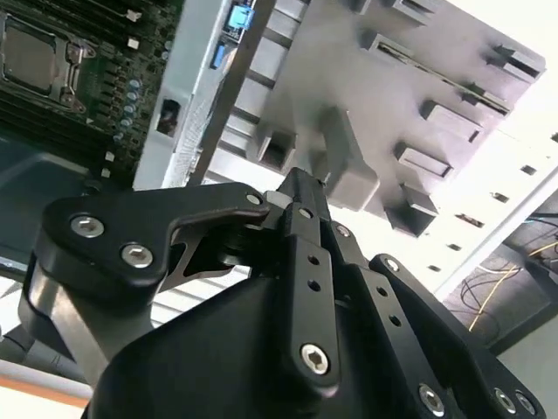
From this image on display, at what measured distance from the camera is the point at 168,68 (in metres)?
0.17

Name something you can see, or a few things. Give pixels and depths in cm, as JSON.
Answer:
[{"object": "holder tray", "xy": [349, 70], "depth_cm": 31.6}]

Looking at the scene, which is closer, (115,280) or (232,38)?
(115,280)

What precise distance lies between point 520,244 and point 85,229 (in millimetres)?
1642

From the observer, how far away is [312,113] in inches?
13.34

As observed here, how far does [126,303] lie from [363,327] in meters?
0.06

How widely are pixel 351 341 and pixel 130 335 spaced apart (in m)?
0.05

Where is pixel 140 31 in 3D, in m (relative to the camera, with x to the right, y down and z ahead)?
(-0.118, -0.150, 0.289)

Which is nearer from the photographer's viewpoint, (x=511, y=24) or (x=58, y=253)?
(x=58, y=253)

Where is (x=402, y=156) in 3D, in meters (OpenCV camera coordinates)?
(0.124, -0.054, 0.347)

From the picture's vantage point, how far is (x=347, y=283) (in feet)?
0.34

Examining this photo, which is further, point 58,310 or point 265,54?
point 265,54

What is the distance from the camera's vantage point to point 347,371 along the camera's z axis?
0.244 feet

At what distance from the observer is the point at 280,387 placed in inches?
2.45

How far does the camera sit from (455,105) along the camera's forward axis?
32.7 centimetres

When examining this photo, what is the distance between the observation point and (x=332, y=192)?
0.23 m

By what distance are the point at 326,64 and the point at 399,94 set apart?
0.248ft

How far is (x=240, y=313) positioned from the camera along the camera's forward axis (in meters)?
0.08
